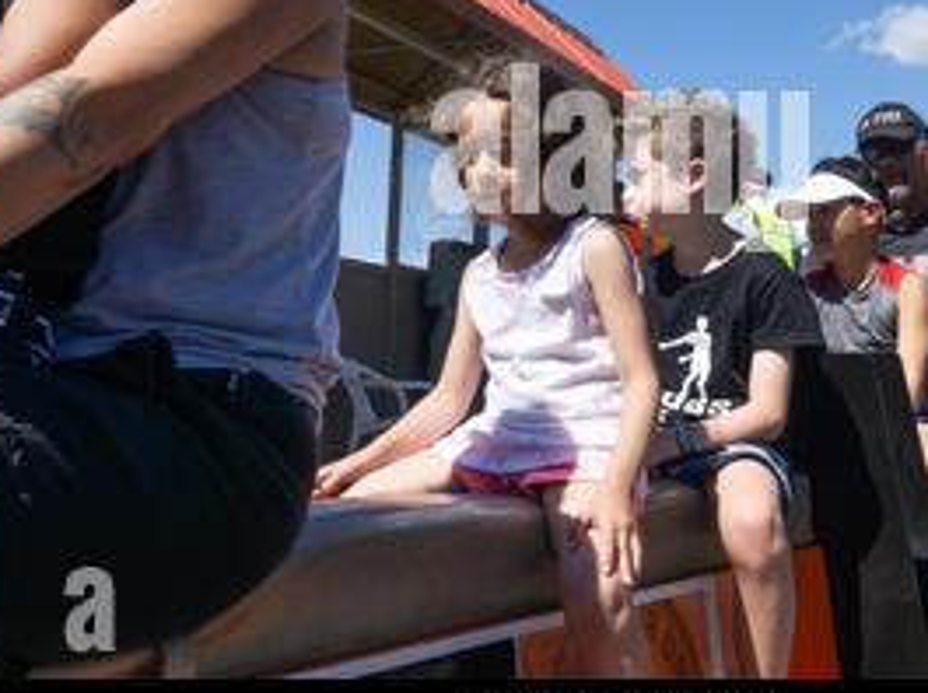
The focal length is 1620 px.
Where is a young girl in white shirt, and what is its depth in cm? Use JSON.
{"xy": [537, 390], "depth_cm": 225.5}
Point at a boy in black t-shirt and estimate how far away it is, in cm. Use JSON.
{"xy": [723, 351], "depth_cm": 253.0}
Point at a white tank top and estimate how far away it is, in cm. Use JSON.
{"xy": [225, 232], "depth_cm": 148.6}
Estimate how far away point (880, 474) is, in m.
2.48
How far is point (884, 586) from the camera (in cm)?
245.3
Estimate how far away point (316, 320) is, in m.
1.54
